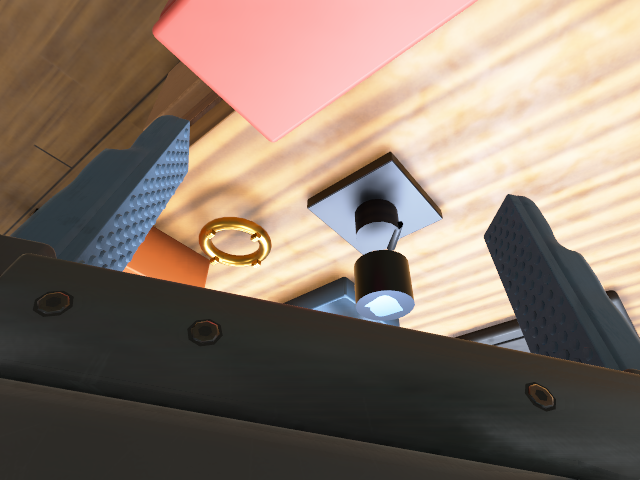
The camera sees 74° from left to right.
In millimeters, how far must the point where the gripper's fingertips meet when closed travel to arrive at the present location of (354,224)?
383

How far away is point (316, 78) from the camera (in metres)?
0.332

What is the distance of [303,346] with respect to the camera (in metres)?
0.062

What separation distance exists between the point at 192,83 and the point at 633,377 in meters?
1.005

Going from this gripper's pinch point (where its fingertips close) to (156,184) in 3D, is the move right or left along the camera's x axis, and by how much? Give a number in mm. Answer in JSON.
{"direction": "left", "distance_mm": 55}

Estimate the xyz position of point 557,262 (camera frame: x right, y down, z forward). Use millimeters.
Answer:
(67, 6, 120)

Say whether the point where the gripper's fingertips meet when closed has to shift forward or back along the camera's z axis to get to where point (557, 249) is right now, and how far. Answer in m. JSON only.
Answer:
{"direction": "back", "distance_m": 0.027}

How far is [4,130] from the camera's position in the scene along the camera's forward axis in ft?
4.503

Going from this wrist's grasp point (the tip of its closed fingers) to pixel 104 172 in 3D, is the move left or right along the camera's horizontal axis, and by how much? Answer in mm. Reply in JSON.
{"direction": "left", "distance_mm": 63}

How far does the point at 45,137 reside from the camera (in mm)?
1392

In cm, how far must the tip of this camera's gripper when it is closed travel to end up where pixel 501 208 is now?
5.6

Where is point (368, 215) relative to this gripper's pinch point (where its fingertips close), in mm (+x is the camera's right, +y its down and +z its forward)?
(46, -7, 334)

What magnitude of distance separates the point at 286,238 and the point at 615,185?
40.5 cm

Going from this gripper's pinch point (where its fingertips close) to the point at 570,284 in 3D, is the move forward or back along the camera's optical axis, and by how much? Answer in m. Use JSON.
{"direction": "back", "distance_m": 0.038}

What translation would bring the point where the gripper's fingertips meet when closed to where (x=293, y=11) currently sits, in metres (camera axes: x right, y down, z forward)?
(-0.028, -0.137, 0.143)

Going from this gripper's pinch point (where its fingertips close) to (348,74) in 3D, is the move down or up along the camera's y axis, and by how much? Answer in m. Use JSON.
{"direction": "up", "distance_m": 0.107}

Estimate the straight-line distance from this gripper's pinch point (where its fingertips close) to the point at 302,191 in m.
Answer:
0.364

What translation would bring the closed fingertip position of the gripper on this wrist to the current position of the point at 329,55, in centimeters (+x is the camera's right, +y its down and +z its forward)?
(-0.2, -11.7, 16.7)

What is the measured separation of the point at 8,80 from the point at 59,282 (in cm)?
153.5

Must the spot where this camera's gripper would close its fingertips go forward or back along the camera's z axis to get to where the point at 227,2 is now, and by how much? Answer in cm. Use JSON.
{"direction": "forward", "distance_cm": 13.9}
